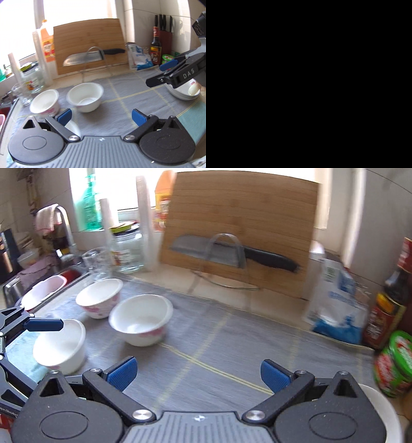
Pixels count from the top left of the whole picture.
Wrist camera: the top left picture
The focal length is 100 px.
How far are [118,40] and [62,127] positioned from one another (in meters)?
0.475

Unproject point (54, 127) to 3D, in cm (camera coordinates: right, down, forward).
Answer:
(-4.2, 3.6, 7.2)

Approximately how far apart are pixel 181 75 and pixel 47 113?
319 millimetres

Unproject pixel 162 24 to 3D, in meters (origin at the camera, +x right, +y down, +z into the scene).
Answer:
(0.409, -0.413, 0.437)

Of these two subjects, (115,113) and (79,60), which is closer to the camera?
(115,113)

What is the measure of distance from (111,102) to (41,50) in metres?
0.400

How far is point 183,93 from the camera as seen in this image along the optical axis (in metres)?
0.250

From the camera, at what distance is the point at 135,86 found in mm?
383

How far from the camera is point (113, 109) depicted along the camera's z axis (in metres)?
0.294

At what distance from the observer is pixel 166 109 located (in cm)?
25.6

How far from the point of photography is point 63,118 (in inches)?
4.07

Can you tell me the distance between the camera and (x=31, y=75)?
0.377 m

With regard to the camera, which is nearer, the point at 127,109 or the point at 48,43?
the point at 127,109

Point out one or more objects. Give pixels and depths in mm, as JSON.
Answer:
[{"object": "grey mat", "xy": [116, 98], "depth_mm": 337}]

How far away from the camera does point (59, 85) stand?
45.3 cm

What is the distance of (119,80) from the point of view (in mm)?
430

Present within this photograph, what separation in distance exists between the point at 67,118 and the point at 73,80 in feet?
1.265

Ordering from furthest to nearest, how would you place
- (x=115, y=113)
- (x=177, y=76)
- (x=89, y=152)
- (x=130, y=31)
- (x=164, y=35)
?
(x=130, y=31)
(x=164, y=35)
(x=115, y=113)
(x=177, y=76)
(x=89, y=152)
